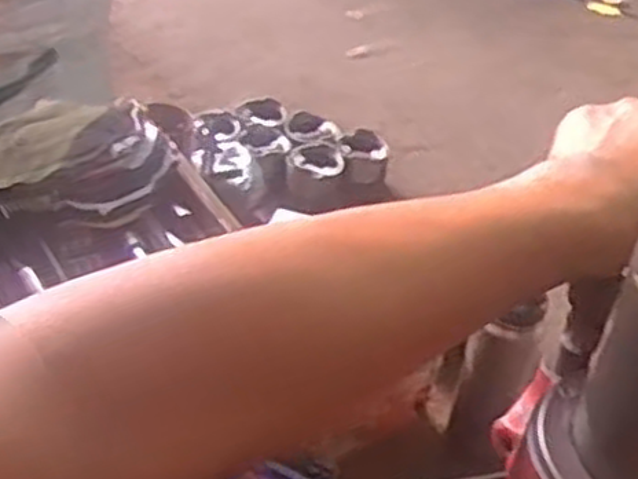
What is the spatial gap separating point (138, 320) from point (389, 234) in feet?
0.352

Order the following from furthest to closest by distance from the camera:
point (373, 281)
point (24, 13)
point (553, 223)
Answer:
point (24, 13) → point (553, 223) → point (373, 281)

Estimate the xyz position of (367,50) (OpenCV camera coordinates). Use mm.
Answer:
(106, -408, 2117)

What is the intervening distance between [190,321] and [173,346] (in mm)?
10

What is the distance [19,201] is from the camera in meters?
0.892

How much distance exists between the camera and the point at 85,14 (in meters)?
1.215

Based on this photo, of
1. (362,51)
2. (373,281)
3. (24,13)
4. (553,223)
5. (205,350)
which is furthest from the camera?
(362,51)

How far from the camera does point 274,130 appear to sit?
1.660 m

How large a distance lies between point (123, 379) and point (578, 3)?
2.201 metres

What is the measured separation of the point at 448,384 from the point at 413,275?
0.907 meters

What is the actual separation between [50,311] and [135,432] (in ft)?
0.164

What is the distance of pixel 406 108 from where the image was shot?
199.6 cm

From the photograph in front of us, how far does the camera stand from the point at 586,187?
0.420 metres

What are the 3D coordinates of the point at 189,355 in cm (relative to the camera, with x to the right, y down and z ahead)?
(-4.3, 3.8, 32.7)

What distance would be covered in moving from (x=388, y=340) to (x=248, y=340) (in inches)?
2.34

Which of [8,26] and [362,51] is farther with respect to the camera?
[362,51]

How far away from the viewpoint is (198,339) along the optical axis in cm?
33.0

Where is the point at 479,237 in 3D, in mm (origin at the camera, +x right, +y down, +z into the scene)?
(63, -1, 391)

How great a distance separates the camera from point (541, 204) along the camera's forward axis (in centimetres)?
41.0

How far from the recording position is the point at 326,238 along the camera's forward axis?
366mm

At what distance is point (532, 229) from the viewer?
0.402 meters

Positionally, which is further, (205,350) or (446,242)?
(446,242)

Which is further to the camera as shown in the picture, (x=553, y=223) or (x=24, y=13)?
(x=24, y=13)
